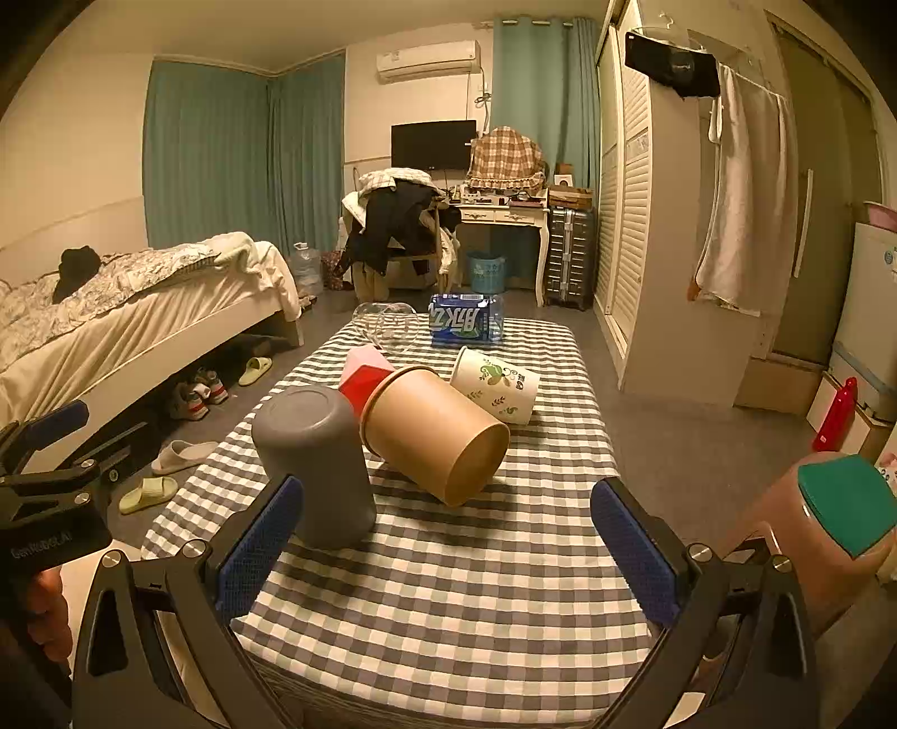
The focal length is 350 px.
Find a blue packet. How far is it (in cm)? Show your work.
Position in the image: (466, 326)
Edge pixels: (429, 319), (503, 319)
Size in the image = 503 - 429 = 74 px
Actual size ≈ 10.7 cm
Depth = focal length × actual size / size in the image = 350 × 10.7 / 74 = 50.6 cm
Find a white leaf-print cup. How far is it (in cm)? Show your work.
Position in the image: (496, 384)
Edge pixels: (452, 372), (535, 403)
Size in the image = √((535 - 452)² + (403 - 372)²) = 89 px
Actual size ≈ 8.1 cm
Depth = focal length × actual size / size in the image = 350 × 8.1 / 89 = 31.9 cm
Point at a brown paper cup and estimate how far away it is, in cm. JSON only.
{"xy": [437, 435], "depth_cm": 22.7}
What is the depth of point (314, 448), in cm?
17.7
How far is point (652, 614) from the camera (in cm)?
5.9
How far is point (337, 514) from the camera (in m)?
0.200
